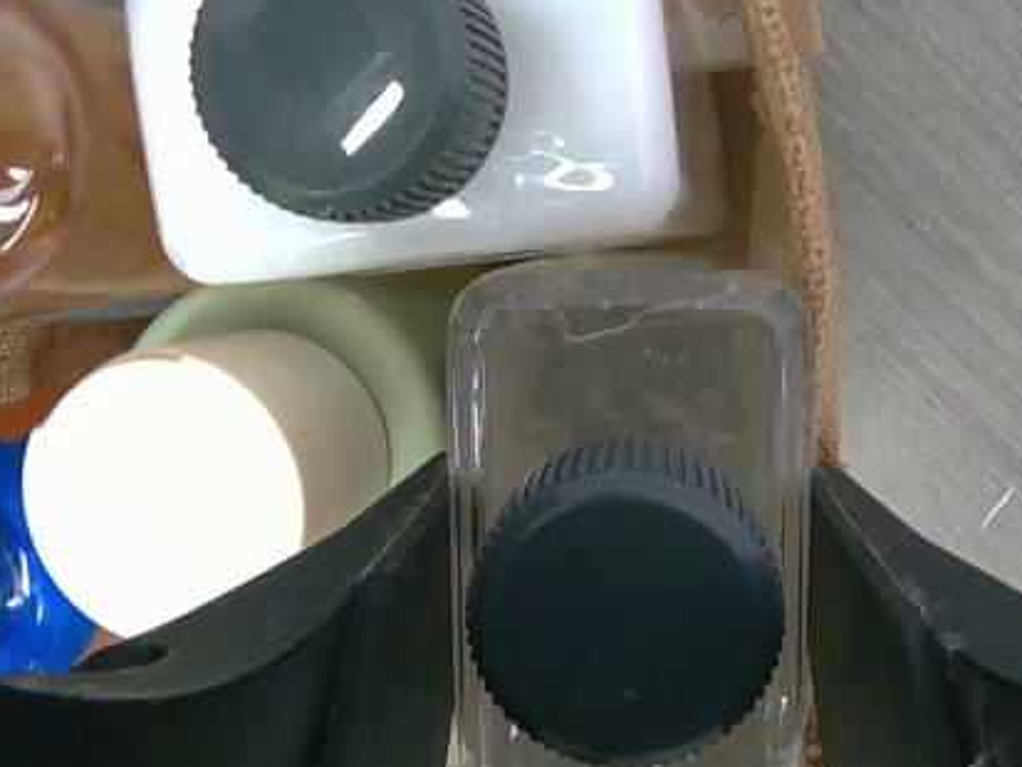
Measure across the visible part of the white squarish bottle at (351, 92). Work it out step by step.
Actual size: about 7.2 cm
Endpoints: (142, 115), (666, 58)
Size in pixels = sqrt((666 - 142)^2 + (115 - 58)^2) = 527 px
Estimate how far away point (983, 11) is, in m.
0.283
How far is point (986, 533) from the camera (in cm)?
32.1
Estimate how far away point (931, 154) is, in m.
0.293
